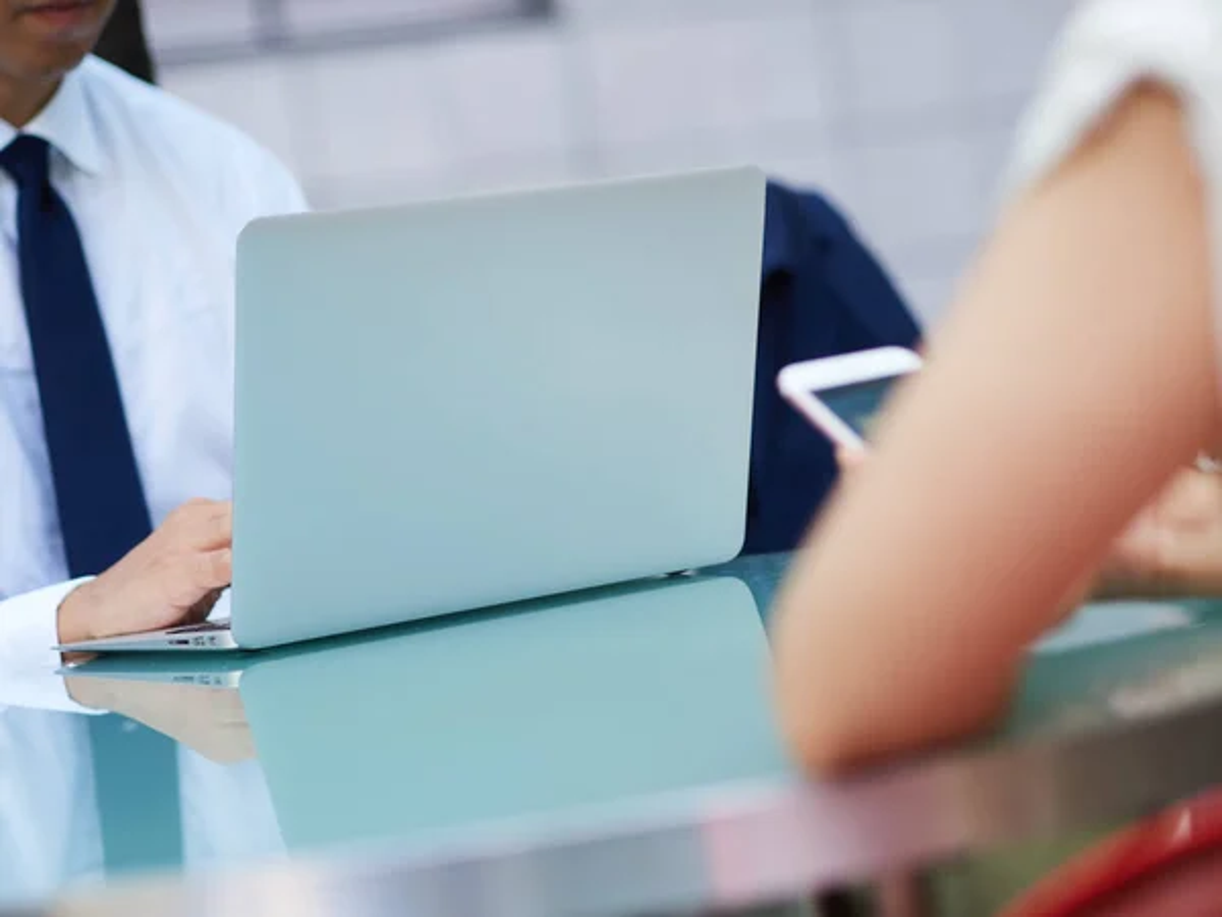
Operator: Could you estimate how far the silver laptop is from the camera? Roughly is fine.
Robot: 1.3 m
